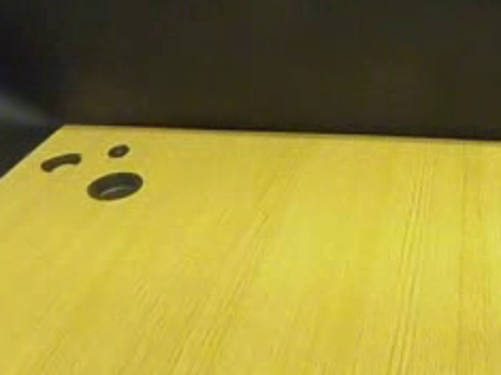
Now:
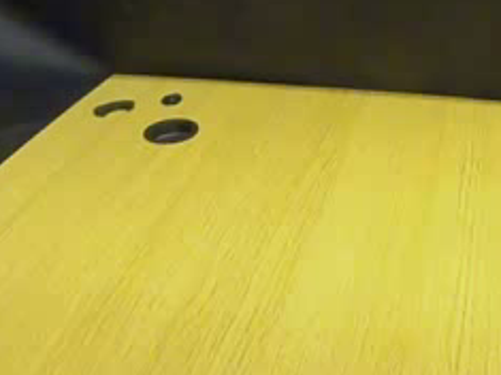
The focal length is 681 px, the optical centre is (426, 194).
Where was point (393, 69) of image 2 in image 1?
[338, 110]
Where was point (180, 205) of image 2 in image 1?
[129, 254]
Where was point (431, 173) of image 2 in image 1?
[378, 219]
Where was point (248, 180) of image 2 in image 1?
[194, 229]
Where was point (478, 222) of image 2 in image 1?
[424, 271]
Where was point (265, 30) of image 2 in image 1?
[205, 76]
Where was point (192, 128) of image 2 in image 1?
[138, 182]
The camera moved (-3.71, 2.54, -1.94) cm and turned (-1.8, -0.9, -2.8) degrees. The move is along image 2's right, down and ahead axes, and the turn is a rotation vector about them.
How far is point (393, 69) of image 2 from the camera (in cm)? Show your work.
In image 1: (338, 110)
Lens distortion: too large to triangulate
Depth by eye ≈ 66.2 cm
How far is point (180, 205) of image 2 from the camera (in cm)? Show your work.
In image 1: (129, 254)
Lens distortion: too large to triangulate
Depth by eye ≈ 52.3 cm
